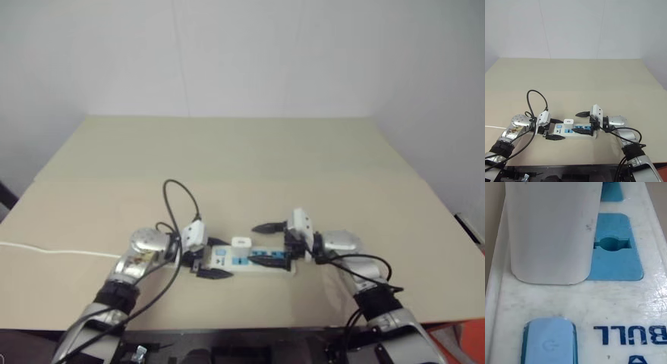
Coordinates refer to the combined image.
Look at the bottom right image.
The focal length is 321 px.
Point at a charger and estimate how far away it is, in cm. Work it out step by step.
Location: (554, 183)
Endpoints: (505, 190), (601, 190)
Size in the image = 601 - 505 = 96 px
Physical size ~ 2.3 cm
Depth = focal length * physical size / size in the image = 321 * 2.3 / 96 = 7.7 cm
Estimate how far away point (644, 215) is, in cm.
11.4
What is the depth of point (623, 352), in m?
0.076
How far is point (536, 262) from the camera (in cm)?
8.6
